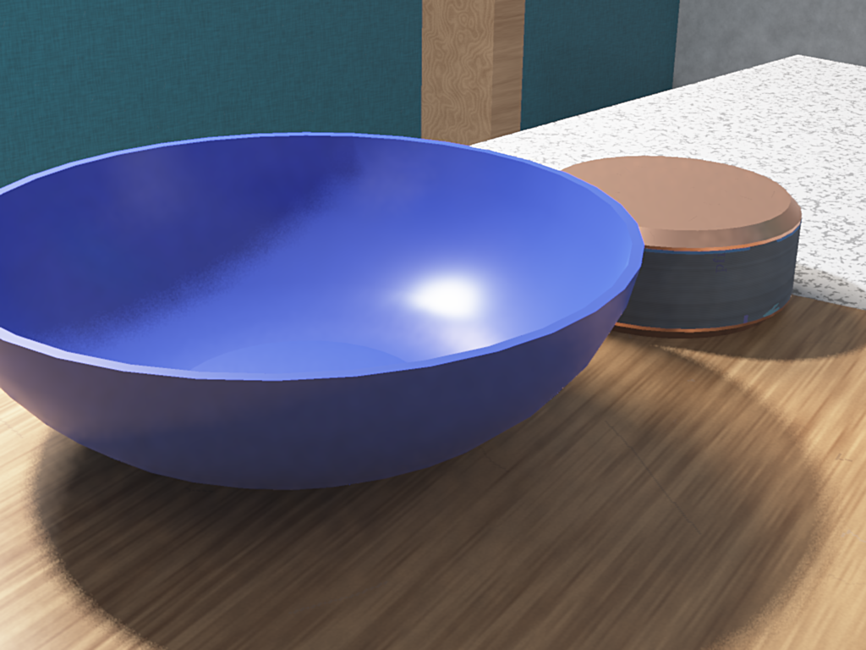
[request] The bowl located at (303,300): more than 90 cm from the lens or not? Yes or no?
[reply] no
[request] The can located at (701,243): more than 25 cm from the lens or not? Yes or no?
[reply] yes
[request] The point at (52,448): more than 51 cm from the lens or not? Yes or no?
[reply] no
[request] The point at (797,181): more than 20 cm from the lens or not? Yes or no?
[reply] yes
